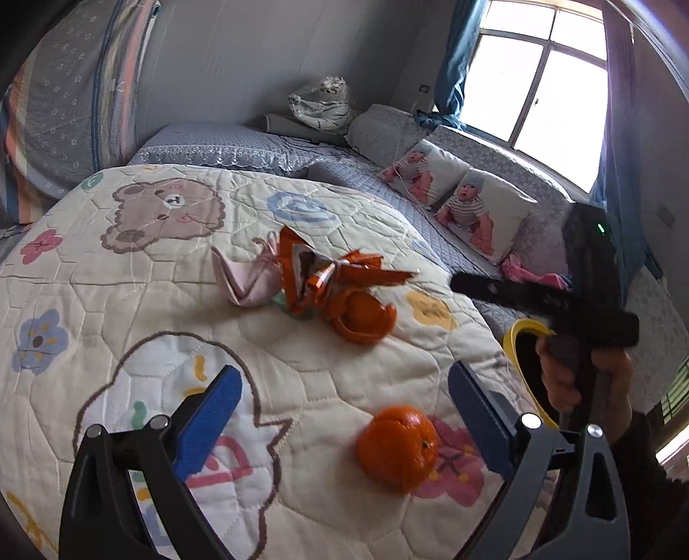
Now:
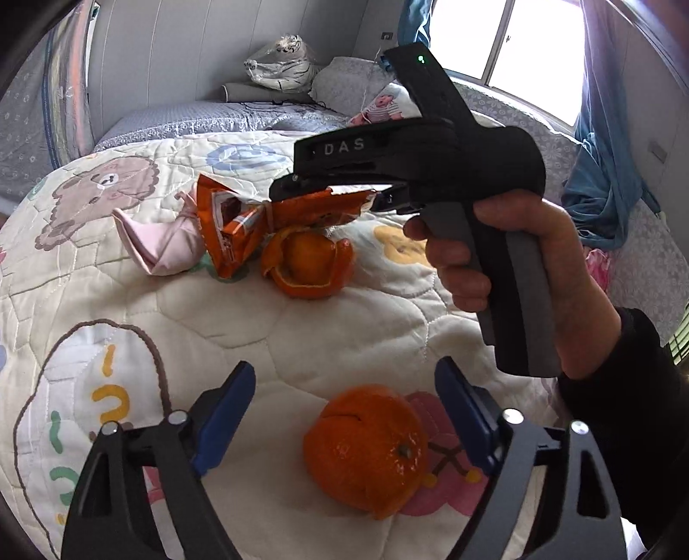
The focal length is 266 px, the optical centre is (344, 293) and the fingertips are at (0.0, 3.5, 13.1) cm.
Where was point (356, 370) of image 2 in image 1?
[391, 397]
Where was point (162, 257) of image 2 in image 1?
[249, 293]
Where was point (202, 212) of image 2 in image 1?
[284, 259]
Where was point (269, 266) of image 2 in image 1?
[333, 315]
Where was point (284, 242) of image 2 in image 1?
[347, 298]
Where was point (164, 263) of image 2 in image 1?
[250, 298]
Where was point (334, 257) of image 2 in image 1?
[383, 316]
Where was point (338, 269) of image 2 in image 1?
[385, 325]
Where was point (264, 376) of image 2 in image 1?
[328, 394]
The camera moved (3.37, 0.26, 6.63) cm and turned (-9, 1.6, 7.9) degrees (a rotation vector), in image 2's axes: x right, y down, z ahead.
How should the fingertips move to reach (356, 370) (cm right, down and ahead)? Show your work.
Same point in image 1: (391, 397)
Lens distortion: too large to triangulate
Depth by eye ~ 14.5 cm
Right of the camera ~ 0.7 cm
Down from the camera ~ 4.4 cm
Offset = (right, down, depth) - fingertips = (0.7, 4.4, 14.5) - (0.0, 3.5, 13.1) = (0.7, 0.9, 1.4) cm
Between the fingers? maybe
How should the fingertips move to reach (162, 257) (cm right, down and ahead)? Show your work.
Same point in image 1: (249, 293)
Lens distortion: too large to triangulate
Depth by eye ~ 14.4 cm
Right of the camera ~ -12.0 cm
Down from the camera ~ -2.4 cm
Offset = (right, down, depth) - fingertips = (-12.0, -2.4, 14.4) - (0.0, 3.5, 13.1) = (-12.0, -5.9, 1.3) cm
Between the fingers? no
